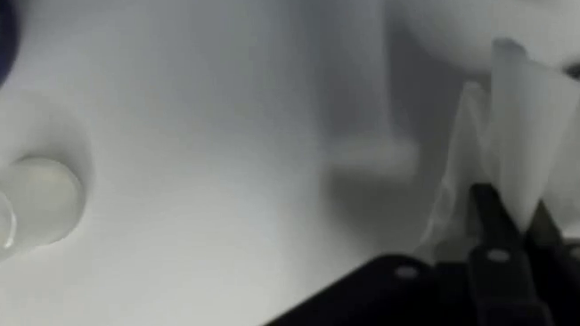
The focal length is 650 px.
[request] Estimate depth: the surface at (83,11). Give it in inches. Leave out the unit.
[reply] 8
[request] I'd like to know the distance between the surface at (314,45) and the surface at (512,76). Give it in inches. Leave out the unit.
[reply] 2
[request] Which one is more distant from the lens: the surface at (512,76) or the surface at (314,45)?
[reply] surface at (314,45)
[request] depth of the surface at (119,268)
Give it in inches. Leave out the unit.
[reply] 8
[request] Depth reading at the surface at (547,15)? Give it in inches. Leave out the unit.
[reply] 7
[request] Which object lies further away from the lens, the surface at (462,213) or the surface at (53,166)?
[reply] surface at (53,166)
[request] Give the 3D distance separating the surface at (83,11) and the surface at (53,166). Give it in inches. Leave out the unit.
[reply] 2
